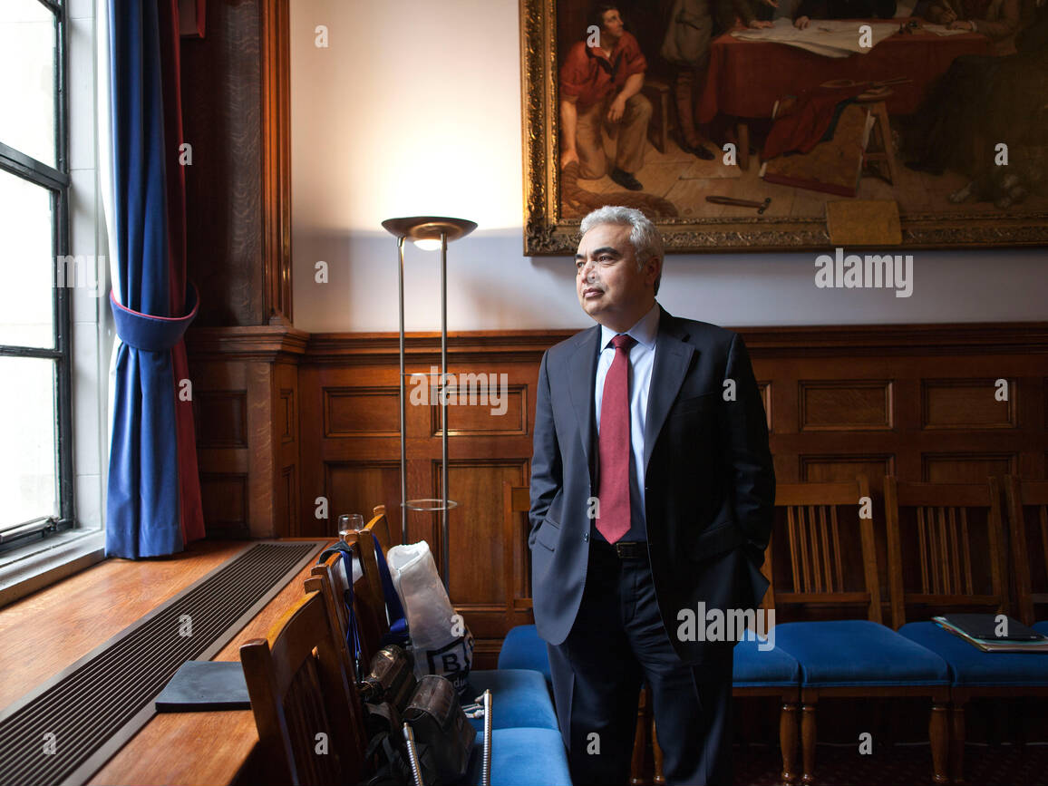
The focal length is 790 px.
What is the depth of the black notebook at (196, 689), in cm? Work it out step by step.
Edge pixels: (155, 700), (249, 696)
Actual span ≈ 19.1 cm
Span in the image = √((249 − 155)² + (700 − 696)²) = 94 px
Depth = focal length × actual span ÷ span in the image = 790 × 19.1 ÷ 94 = 160.5 cm
